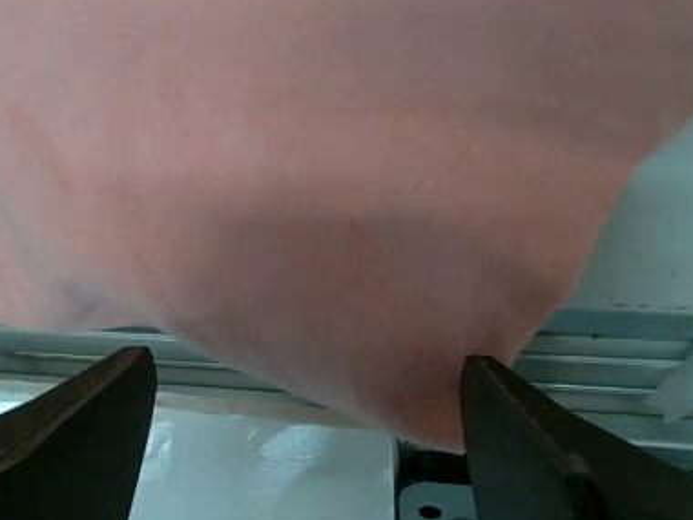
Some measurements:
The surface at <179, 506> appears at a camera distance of 9.0 in.
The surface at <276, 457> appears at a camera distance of 8.1 in.
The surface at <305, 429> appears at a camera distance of 7.7 in.
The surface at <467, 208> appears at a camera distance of 5.8 in.
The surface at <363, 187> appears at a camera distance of 5.9 in.
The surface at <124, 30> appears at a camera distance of 5.7 in.
